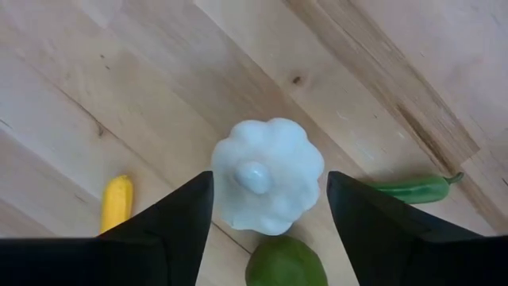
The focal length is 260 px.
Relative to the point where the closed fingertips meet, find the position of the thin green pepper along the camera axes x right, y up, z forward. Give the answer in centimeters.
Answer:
[8.4, -1.0, 4.2]
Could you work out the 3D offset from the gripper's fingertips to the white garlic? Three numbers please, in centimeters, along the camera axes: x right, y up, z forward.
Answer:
[-0.4, 0.4, -0.3]
